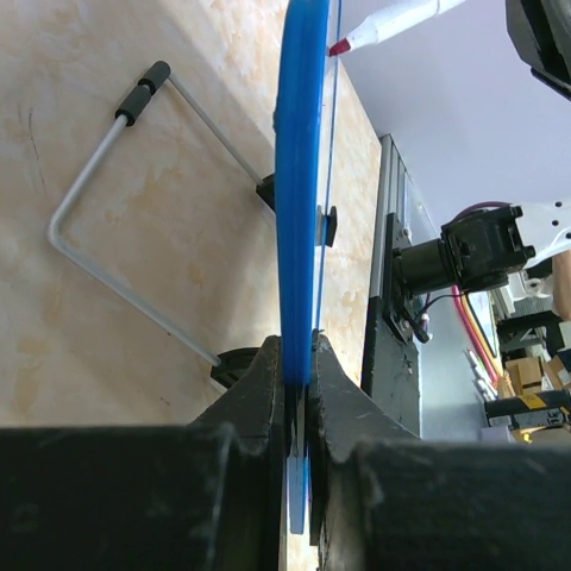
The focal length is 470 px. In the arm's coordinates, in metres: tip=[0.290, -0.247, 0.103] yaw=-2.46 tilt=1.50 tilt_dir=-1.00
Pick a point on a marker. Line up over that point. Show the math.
Marker: at (369, 36)
Going straight down, the gripper lands at: (114, 398)
Error right in the image: about -0.036 m (measured parallel to the ground, though from here the point appears right of the landing spot)
Error up in the image: about 0.077 m
Image right, in the arm's axes = (cos(yaw), sin(yaw)) = (cos(-2.46), sin(-2.46)) = (-0.777, -0.630)
Image up, in the arm's axes = (-sin(yaw), cos(yaw)) = (0.630, -0.777)
Move = error right * image right + error up * image up = -0.036 * (-0.777, -0.630) + 0.077 * (0.630, -0.777) = (0.076, -0.037) m
New position = tip + move = (0.290, -0.247) + (0.076, -0.037) = (0.366, -0.284) m
Length of the move = sqrt(0.076^2 + (-0.037)^2) = 0.085 m
Lined up before moving (within 0.02 m)? 0.085 >= 0.02, so no
